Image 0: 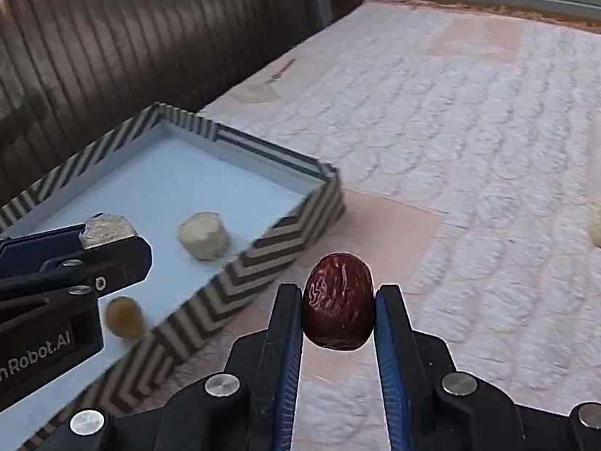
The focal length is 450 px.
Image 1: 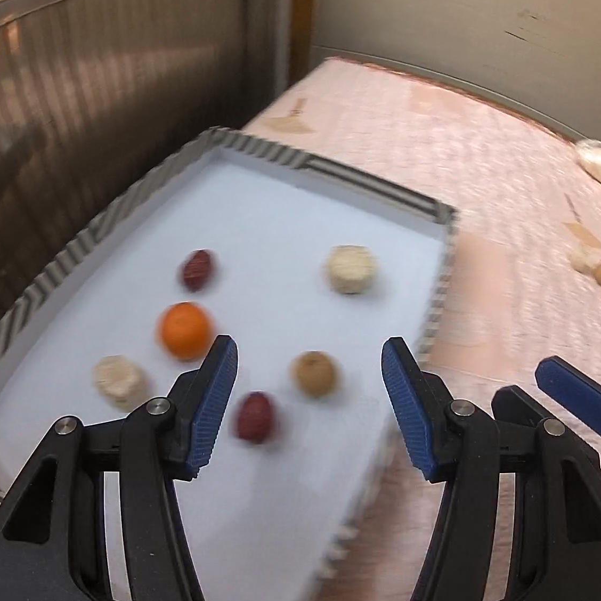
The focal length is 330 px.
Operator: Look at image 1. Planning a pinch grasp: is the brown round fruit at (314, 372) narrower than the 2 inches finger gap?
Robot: yes
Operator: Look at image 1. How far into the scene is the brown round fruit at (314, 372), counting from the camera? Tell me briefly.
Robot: 6.2 inches.
